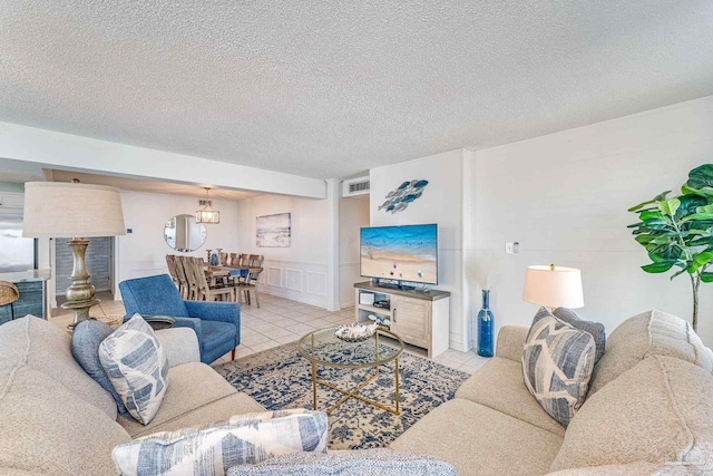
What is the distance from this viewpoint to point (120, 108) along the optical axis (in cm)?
236

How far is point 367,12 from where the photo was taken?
1381 millimetres

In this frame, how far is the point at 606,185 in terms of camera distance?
106 inches

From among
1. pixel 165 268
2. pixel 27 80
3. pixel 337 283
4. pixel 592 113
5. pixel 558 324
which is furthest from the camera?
pixel 165 268

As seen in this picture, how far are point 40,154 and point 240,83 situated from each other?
242 centimetres

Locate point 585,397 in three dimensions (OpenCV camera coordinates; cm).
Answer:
(103, 71, 130)

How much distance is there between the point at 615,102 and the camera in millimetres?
2320

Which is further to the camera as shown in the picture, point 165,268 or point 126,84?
point 165,268

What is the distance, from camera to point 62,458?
0.72 metres

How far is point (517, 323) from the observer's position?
3262 mm

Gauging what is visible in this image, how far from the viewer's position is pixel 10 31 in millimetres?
1470

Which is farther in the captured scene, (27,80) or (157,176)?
(157,176)

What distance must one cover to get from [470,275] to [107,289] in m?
8.42

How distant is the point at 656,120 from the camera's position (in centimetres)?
247

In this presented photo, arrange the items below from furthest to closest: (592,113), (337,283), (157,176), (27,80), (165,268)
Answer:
1. (165,268)
2. (337,283)
3. (157,176)
4. (592,113)
5. (27,80)

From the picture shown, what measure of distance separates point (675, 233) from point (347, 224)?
4.33m

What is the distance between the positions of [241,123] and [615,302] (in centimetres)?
382

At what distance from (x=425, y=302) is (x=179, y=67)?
3030 mm

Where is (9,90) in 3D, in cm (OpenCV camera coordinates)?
(-248, -105, 207)

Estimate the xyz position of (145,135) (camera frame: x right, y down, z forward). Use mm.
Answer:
(-2158, -1048, 2961)

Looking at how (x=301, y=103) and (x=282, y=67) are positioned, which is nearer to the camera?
(x=282, y=67)

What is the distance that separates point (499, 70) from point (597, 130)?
1.62 metres

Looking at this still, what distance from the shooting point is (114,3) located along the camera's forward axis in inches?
51.6
